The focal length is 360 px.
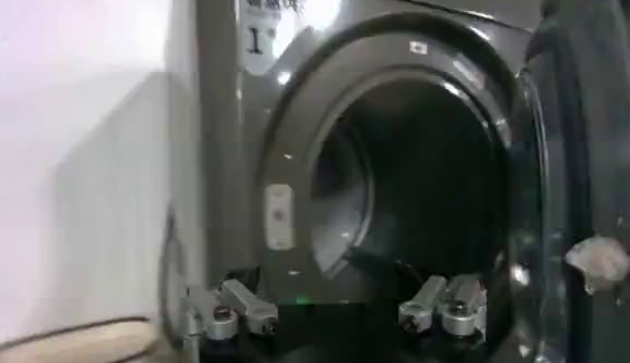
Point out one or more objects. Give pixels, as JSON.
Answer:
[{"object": "dark open drum", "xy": [428, 190]}]

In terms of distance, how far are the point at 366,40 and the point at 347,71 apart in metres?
0.06

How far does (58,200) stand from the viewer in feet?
3.79

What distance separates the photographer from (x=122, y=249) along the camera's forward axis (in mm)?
1226

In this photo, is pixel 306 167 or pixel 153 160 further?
pixel 153 160

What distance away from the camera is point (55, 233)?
1.15m

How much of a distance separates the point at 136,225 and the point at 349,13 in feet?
3.52

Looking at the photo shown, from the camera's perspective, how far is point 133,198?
1245 millimetres

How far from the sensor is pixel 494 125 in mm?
645

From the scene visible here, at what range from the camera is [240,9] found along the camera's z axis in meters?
0.45

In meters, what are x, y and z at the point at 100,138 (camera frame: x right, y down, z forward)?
(-0.727, -0.145, 1.211)

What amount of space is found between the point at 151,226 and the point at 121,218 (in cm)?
10.1

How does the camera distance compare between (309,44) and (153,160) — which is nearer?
(309,44)

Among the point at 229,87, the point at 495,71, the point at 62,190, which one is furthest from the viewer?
the point at 62,190

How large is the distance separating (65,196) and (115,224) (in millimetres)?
175

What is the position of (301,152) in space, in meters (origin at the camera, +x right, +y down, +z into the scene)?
(-0.019, -0.040, 0.498)

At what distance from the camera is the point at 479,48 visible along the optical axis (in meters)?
0.61

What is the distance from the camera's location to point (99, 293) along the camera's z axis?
1195 mm
